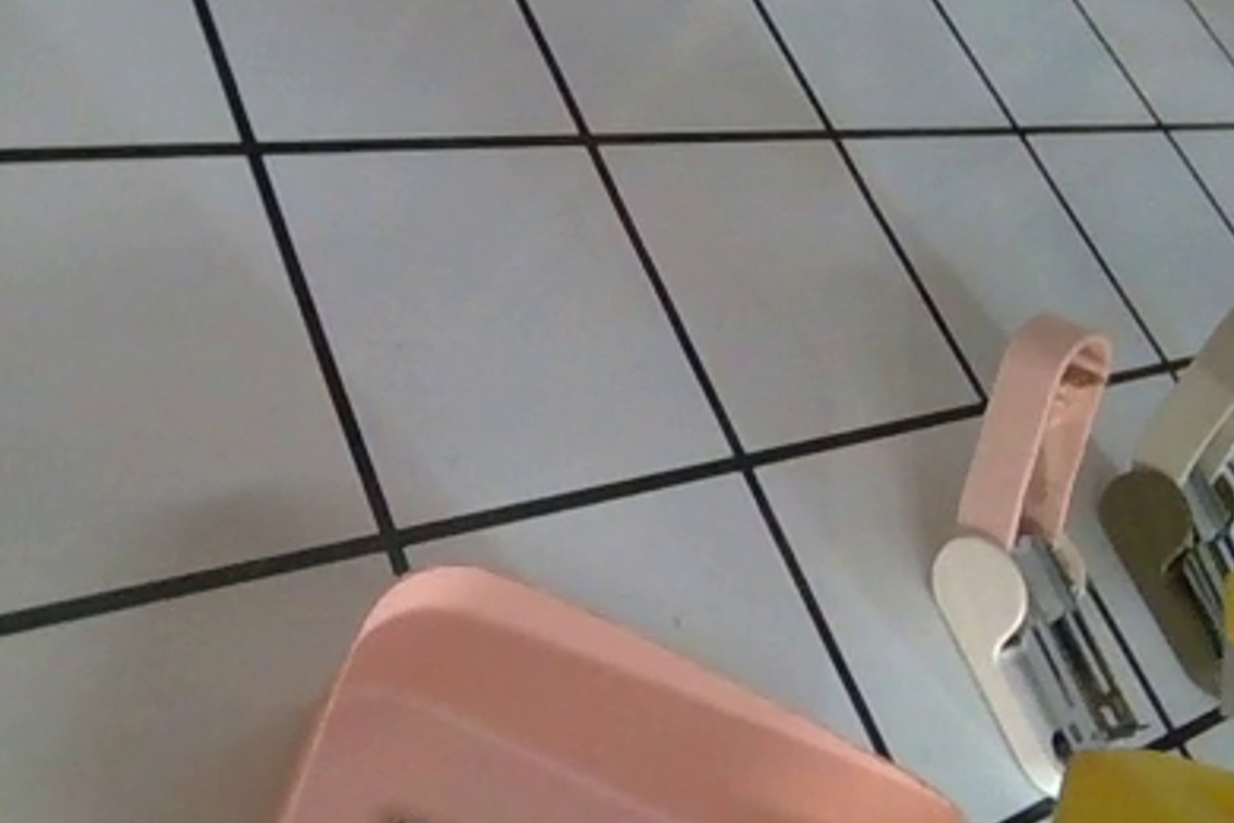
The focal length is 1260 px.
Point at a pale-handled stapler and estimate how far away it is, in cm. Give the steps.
Pixel: (1004, 574)
Opposite edges: (1010, 339), (1045, 794)
Size in the image = √((1045 - 1010)² + (794 - 339)²) = 456 px
Real size ≈ 10.9 cm
Distance from the camera = focal length · real size / size in the image = 1260 · 10.9 / 456 = 30.1 cm
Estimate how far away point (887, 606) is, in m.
0.308
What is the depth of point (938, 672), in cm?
30.4
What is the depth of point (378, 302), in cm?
28.7
